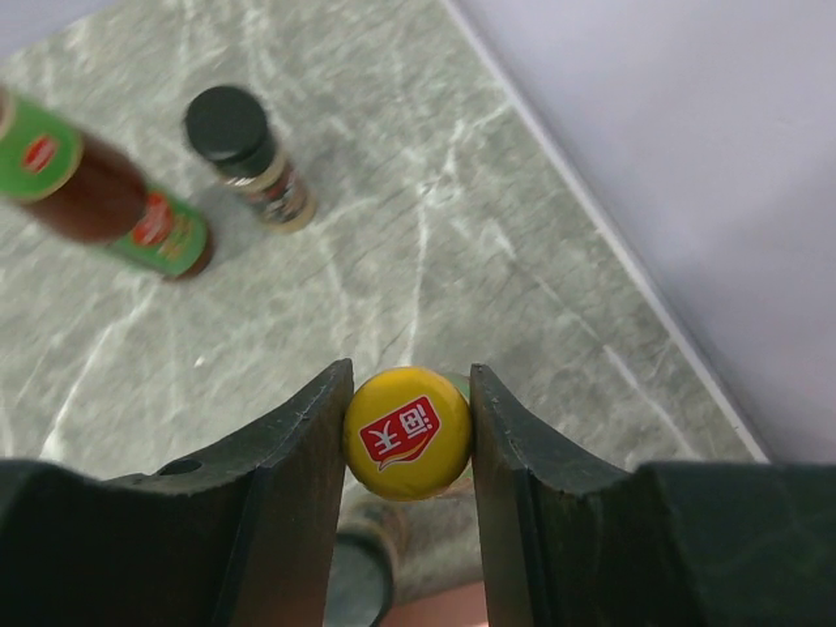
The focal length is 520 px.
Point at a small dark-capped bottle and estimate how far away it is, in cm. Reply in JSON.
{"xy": [227, 127], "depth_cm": 23.7}
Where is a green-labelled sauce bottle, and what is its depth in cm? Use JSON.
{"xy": [62, 175], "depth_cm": 20.8}
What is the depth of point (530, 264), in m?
0.332
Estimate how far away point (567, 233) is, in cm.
33.6
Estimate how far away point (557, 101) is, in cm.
35.4
